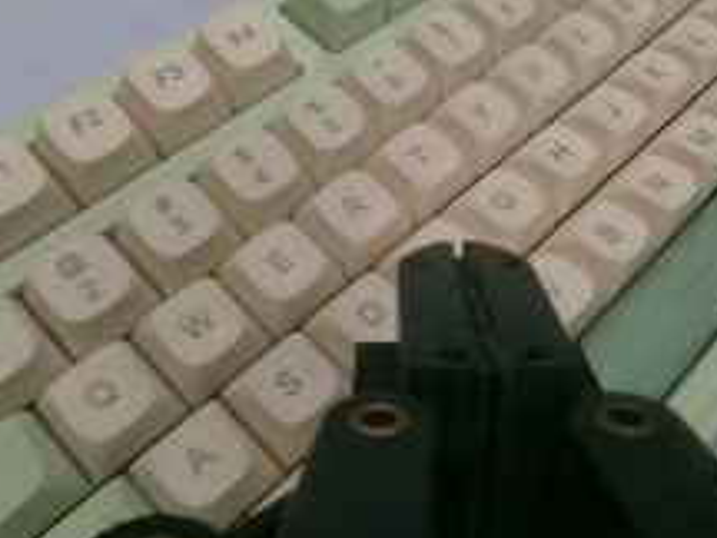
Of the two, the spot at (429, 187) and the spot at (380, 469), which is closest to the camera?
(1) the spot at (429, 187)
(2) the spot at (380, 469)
(2) the spot at (380, 469)
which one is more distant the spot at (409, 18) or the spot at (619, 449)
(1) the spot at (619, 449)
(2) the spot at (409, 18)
(2) the spot at (409, 18)
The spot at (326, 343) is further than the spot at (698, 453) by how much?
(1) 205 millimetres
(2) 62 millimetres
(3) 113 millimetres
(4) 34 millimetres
(2) 62 millimetres
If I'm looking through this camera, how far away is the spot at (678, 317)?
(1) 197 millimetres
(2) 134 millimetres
(2) 134 millimetres
